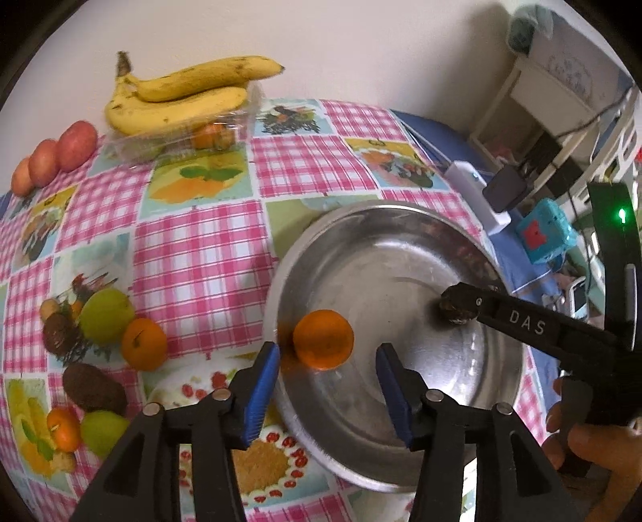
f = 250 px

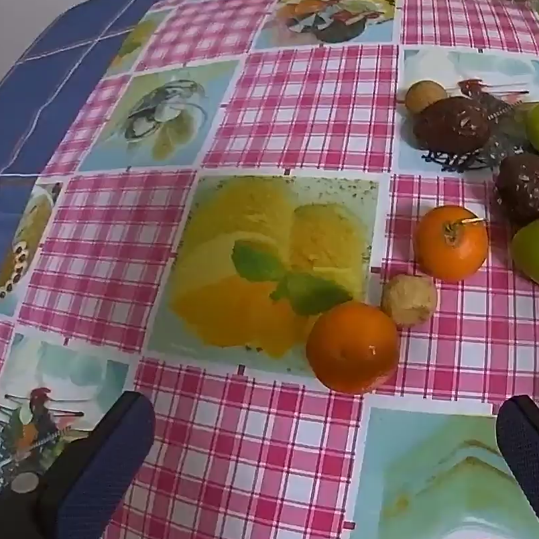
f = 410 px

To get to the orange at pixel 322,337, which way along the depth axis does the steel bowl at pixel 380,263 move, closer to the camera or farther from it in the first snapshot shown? closer
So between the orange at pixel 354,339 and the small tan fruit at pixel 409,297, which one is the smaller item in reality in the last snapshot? the small tan fruit
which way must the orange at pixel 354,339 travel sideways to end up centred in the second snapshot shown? left
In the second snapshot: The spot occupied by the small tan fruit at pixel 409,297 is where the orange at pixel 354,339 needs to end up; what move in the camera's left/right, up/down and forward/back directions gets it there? right: 26 mm; up: 16 mm; forward: 15 mm
